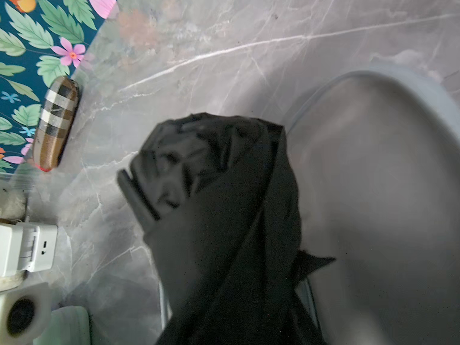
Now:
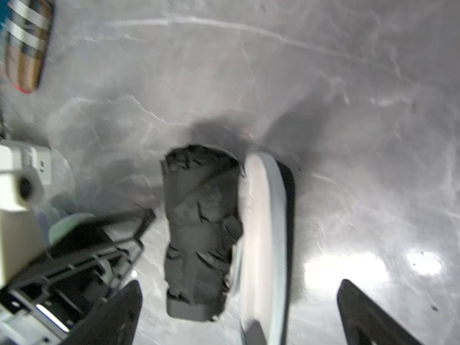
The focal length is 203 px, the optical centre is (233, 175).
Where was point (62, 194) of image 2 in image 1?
[59, 281]
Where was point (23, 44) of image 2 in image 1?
[48, 125]
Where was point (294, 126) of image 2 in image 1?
[348, 136]
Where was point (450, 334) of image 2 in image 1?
out of view
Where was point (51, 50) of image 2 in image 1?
[74, 128]
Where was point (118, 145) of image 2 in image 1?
[119, 211]
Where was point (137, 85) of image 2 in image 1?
[142, 138]
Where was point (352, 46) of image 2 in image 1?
[416, 7]
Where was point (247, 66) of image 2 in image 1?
[264, 81]
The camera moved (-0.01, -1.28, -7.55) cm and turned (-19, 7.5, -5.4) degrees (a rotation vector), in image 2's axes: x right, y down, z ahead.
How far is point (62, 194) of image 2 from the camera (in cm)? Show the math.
Same point in image 1: (59, 281)
Lens distortion: small, but non-square pixels can throw off triangulation
Depth ≈ 38.4 cm
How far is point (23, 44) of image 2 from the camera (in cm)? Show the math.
Same point in image 1: (48, 125)
Lens distortion: small, but non-square pixels can throw off triangulation
Depth ≈ 32.8 cm
